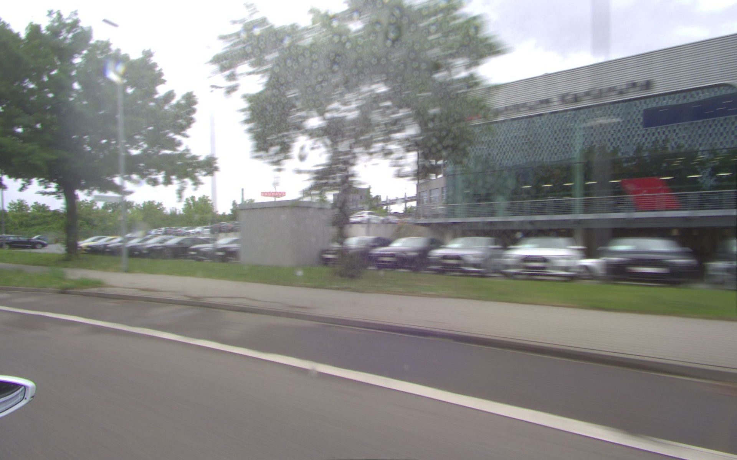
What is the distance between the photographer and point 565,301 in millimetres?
7376

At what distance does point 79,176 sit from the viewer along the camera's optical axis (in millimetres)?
22657

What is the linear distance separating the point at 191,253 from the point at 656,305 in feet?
66.6

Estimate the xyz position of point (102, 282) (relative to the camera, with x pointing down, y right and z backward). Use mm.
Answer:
(1406, -8486, -12015)

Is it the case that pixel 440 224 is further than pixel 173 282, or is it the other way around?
pixel 440 224

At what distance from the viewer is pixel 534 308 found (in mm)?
7075

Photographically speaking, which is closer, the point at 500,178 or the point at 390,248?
the point at 390,248

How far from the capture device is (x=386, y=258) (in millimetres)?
13684

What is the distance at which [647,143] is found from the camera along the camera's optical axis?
74.9 metres

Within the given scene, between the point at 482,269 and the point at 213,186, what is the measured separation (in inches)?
515

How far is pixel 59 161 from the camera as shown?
17.8 meters

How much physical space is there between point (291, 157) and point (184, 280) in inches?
209

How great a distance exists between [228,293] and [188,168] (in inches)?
652

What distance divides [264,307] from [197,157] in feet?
62.8

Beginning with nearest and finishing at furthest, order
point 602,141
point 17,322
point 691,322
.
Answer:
point 691,322 → point 17,322 → point 602,141

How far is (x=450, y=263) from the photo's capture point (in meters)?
12.3

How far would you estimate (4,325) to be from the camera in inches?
269

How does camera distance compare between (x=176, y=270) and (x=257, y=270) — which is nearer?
(x=257, y=270)

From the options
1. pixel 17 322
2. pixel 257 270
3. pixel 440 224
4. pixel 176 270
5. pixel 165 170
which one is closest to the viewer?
pixel 17 322

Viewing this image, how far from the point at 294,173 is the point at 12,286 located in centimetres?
1008

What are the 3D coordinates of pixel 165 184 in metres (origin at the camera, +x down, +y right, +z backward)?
(-3.59, -14.41, -26.71)

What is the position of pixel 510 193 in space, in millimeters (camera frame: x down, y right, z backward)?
(-8433, 28531, -75773)

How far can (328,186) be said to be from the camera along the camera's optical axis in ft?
39.7
